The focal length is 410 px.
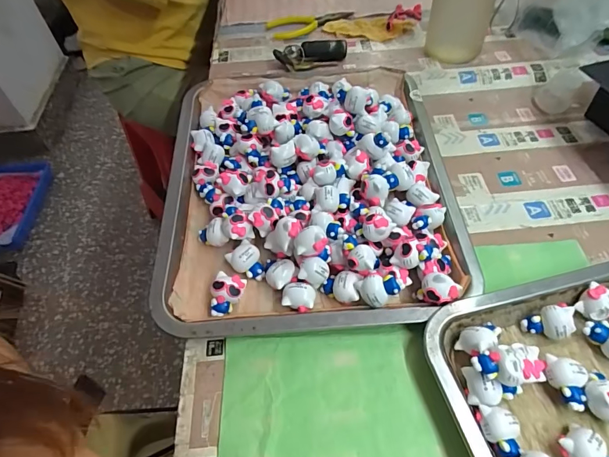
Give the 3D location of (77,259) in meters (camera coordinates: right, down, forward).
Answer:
(-0.757, 0.102, 1.354)

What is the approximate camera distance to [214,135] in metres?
0.429

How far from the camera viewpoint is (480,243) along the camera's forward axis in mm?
362

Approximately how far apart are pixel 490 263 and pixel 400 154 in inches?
5.22

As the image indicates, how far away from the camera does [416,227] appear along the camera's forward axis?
34.5 centimetres

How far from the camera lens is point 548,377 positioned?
27.1 centimetres

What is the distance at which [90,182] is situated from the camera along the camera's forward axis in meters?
1.576

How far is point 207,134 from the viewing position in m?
0.420

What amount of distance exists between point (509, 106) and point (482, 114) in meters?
0.035

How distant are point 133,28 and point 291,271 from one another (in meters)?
0.702

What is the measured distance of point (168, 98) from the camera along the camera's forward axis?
82.9 cm

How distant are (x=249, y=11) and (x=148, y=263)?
0.854m

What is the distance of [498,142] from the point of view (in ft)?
1.449

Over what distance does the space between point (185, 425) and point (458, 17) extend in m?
0.517

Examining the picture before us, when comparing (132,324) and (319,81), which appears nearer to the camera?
(319,81)

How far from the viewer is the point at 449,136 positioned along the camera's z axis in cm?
45.2

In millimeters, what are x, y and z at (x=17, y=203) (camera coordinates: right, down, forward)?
(-1103, -95, 1557)

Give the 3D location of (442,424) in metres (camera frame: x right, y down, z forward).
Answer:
(0.091, 0.130, 0.269)

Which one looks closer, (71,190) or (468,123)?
(468,123)

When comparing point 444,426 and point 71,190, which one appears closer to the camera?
point 444,426

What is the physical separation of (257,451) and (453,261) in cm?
20.5

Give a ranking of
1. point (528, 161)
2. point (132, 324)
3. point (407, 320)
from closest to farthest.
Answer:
point (407, 320)
point (528, 161)
point (132, 324)

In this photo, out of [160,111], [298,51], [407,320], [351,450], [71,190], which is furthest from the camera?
[71,190]
